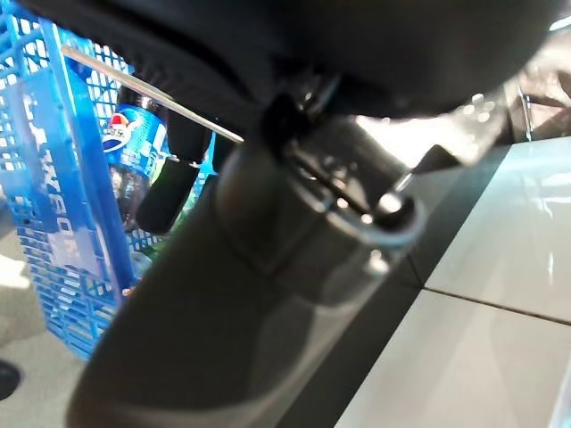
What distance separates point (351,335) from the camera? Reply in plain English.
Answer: Seen from the camera, point (351,335) lies at a depth of 0.622 m.
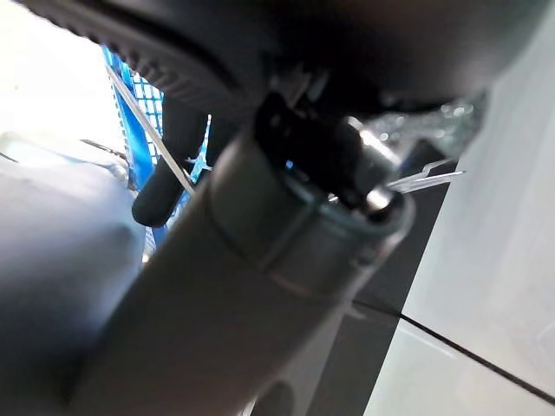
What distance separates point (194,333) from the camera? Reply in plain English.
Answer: Seen from the camera, point (194,333) lies at a depth of 0.056 m.
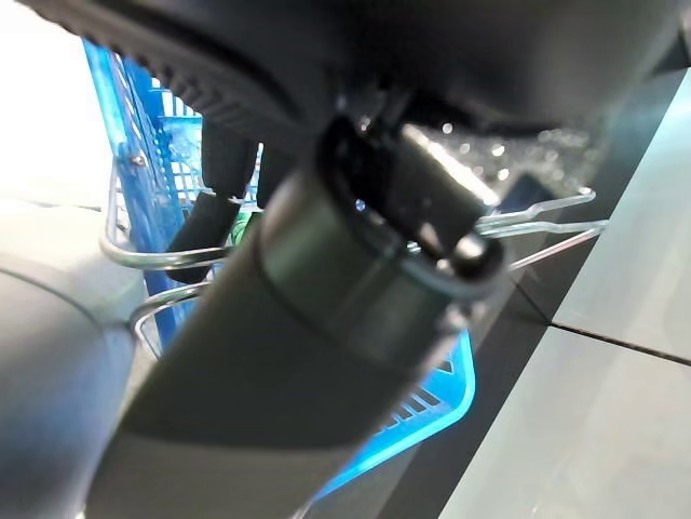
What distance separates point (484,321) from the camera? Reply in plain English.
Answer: Seen from the camera, point (484,321) lies at a depth of 0.612 m.
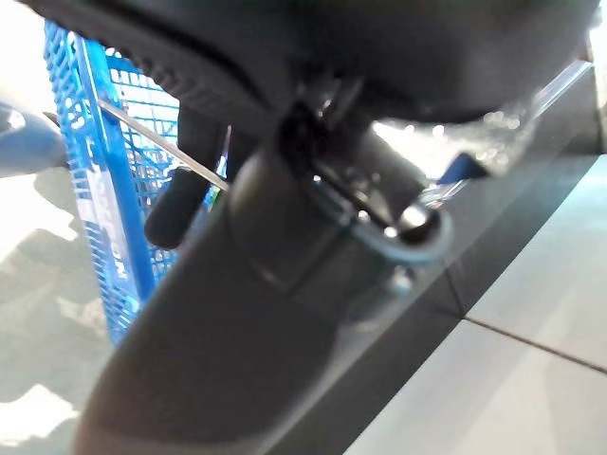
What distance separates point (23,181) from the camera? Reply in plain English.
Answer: Seen from the camera, point (23,181) lies at a depth of 0.404 m.
